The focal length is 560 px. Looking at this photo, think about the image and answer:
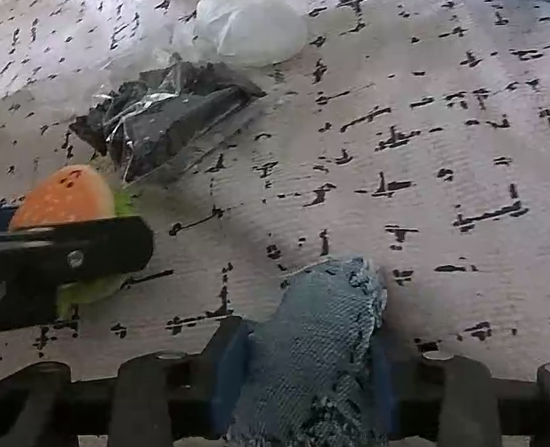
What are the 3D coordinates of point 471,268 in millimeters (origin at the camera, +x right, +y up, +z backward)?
(61, -14, -169)

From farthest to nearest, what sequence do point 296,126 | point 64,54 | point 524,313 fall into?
1. point 64,54
2. point 296,126
3. point 524,313

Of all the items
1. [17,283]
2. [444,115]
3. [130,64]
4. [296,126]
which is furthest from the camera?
[130,64]

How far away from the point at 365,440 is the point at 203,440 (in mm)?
62

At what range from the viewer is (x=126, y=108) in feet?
0.740

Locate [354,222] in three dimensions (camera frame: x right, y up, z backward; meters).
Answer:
(0.027, 0.000, -0.193)

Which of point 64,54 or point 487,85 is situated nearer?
point 487,85

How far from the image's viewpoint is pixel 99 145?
0.758 feet

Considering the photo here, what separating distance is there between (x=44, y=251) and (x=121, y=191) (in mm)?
88

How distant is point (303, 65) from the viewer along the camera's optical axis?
0.258 metres

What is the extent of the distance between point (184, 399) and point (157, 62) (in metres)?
0.234

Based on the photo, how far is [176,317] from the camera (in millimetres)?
204

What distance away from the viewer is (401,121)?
8.38 inches

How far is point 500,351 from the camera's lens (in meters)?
0.152

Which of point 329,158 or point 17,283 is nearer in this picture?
point 17,283

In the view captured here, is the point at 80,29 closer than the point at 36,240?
No

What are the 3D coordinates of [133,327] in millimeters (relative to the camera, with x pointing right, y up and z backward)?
(-54, -40, -209)

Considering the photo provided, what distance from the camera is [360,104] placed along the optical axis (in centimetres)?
22.9

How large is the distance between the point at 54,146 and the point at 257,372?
199 millimetres

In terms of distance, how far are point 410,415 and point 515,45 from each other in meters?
0.183

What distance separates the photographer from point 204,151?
0.227m

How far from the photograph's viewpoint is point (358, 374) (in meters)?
0.129

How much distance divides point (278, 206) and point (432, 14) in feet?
0.399
